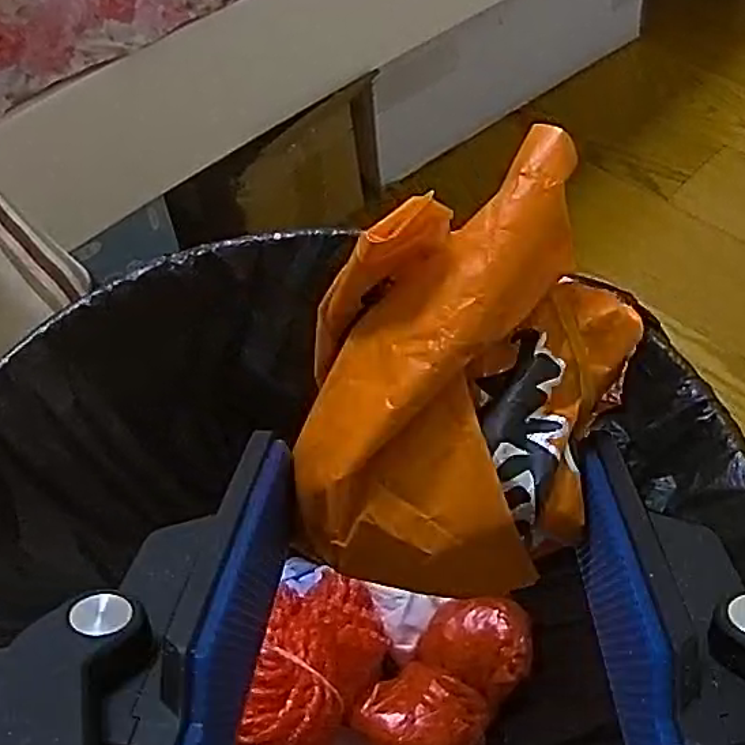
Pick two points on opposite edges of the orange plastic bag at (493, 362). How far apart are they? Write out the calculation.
Physical span ≈ 4.3 cm
Edge pixels: (321, 310), (614, 400)
Span in pixels = √((614 - 321)² + (400 - 310)²) = 307 px
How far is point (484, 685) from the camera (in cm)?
26.2
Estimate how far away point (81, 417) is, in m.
0.28
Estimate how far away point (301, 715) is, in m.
0.25
